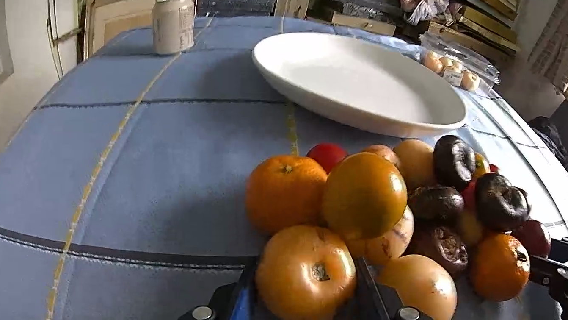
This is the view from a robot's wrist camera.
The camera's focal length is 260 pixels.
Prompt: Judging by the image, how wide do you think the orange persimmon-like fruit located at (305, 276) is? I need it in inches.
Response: Just about 1.6 inches.

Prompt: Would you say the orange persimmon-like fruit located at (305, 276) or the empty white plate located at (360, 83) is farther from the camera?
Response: The empty white plate is the more distant one.

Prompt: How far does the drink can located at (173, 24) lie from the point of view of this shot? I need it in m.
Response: That's 0.269 meters.

